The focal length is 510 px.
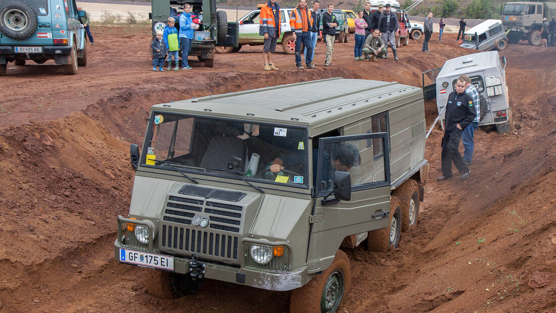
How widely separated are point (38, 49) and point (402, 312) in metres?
11.1

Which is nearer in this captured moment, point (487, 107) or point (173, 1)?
point (487, 107)

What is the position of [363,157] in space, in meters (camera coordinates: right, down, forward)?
(0.94, 0.01, 5.61)

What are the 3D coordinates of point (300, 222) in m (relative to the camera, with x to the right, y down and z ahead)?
(0.21, 0.60, 4.64)

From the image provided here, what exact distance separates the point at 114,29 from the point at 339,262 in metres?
27.6

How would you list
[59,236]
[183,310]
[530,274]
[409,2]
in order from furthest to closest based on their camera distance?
[409,2] → [59,236] → [183,310] → [530,274]

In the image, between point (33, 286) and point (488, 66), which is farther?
point (488, 66)

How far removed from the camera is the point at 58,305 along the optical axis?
556 centimetres

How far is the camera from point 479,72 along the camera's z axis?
1295cm

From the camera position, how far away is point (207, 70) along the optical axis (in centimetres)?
1532

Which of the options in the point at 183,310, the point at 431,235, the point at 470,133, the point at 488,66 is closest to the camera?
the point at 183,310

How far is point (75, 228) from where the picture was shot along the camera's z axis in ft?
22.2

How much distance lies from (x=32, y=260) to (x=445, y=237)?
17.9 feet

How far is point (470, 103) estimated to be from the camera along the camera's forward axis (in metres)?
9.56

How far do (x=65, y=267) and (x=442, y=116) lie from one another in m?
10.5

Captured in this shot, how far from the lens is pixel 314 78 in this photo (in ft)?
51.8

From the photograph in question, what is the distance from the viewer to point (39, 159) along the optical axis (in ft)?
24.3

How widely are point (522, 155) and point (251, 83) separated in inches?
283

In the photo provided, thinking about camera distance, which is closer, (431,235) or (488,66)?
(431,235)

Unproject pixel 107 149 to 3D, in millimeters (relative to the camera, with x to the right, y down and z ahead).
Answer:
(-3019, -116, 8969)

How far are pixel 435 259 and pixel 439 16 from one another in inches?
2171

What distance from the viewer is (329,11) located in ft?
55.0

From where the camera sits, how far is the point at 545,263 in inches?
177
